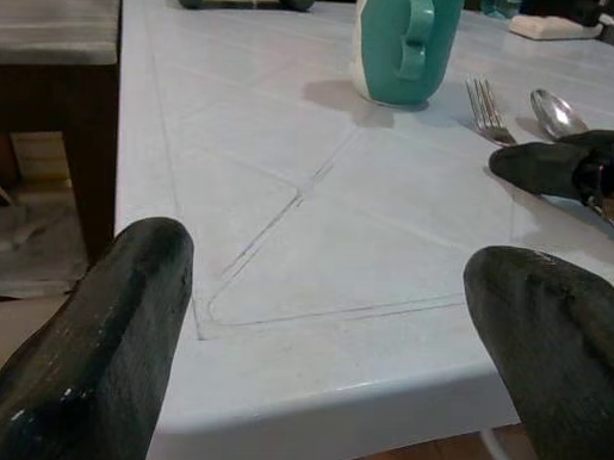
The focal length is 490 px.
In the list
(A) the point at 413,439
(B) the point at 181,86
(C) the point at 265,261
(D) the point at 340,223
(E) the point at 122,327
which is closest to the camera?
(E) the point at 122,327

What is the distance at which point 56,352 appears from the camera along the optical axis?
6.0 centimetres

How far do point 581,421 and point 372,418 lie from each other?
0.353ft

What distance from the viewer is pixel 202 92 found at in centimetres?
37.8

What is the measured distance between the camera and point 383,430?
17.4 centimetres

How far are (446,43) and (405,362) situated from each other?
0.881ft

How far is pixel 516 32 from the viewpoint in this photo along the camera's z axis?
76.2 centimetres

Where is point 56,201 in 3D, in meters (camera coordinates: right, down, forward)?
(-0.526, -0.059, 1.005)

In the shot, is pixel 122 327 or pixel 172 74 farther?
pixel 172 74

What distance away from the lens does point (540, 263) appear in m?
0.09

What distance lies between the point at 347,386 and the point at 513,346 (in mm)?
82

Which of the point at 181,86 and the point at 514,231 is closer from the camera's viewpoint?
the point at 514,231

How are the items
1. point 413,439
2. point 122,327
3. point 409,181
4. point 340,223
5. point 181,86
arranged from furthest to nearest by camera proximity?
point 181,86 > point 409,181 > point 340,223 > point 413,439 > point 122,327

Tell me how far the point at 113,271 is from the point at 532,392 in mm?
72

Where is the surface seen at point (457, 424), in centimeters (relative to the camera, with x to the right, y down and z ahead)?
(5.8, 7.5, 18.7)

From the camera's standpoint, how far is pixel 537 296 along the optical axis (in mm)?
80

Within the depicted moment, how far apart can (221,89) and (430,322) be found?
0.902 ft

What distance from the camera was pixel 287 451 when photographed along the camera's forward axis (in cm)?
16.3

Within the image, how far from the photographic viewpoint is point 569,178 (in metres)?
0.27

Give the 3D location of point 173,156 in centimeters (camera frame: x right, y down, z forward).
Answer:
(-7.8, -4.3, 28.2)

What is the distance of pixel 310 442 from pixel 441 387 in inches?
1.95

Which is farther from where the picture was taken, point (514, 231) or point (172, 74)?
point (172, 74)

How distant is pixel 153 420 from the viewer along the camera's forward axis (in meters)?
0.08
